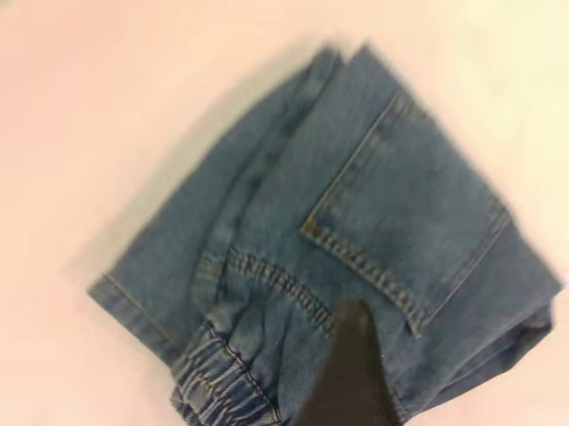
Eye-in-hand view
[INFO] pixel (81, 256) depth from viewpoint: 402 millimeters.
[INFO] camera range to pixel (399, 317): 380 millimeters.
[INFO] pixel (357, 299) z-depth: 379 millimeters.
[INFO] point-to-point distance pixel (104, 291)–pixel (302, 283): 141 millimeters.
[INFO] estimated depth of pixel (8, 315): 399 millimeters.
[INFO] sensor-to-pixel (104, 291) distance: 388 millimeters.
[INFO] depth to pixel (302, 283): 380 millimeters.
